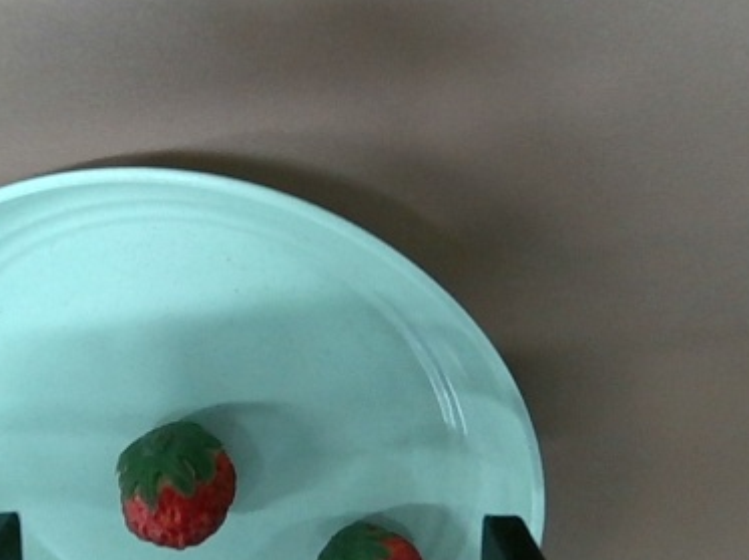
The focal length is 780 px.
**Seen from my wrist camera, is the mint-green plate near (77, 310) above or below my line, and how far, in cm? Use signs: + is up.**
3.8

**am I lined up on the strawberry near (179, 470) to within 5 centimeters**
yep

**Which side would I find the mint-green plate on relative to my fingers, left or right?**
left

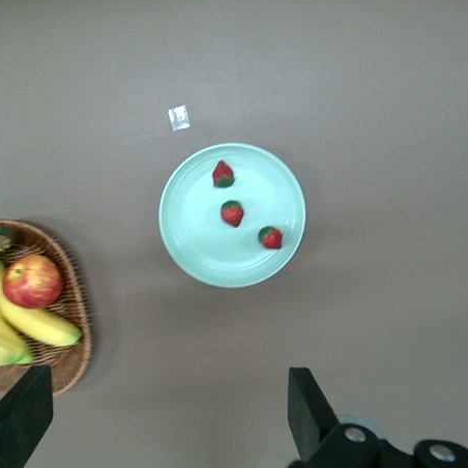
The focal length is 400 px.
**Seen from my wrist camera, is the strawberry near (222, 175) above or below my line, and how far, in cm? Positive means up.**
9.4

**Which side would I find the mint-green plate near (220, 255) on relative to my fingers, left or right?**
right

